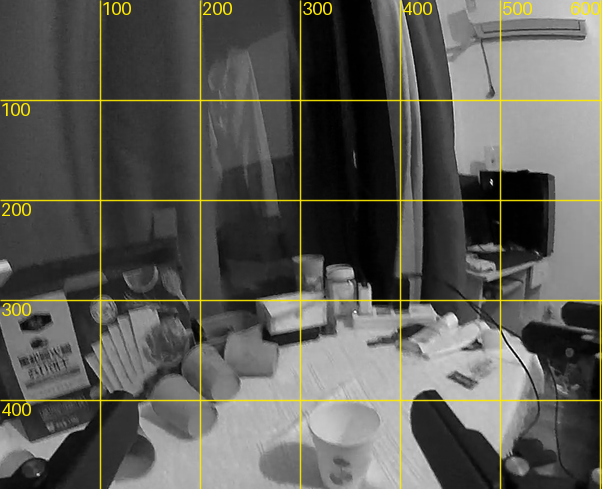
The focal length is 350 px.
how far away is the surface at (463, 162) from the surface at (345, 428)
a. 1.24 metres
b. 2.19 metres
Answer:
b
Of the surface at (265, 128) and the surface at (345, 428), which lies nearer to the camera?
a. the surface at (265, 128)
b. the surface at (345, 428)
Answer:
b
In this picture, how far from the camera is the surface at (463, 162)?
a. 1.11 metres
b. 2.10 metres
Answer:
b
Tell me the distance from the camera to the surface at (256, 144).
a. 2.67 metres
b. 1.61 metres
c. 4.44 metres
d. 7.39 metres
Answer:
b
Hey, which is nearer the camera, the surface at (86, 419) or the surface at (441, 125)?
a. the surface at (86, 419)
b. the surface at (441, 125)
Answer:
a
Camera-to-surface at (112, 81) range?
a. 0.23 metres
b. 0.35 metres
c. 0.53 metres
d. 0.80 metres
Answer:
c
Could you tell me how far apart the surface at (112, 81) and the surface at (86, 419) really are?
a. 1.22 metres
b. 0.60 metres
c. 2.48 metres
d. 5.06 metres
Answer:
b
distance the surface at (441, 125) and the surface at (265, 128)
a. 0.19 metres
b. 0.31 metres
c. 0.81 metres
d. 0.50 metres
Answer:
c
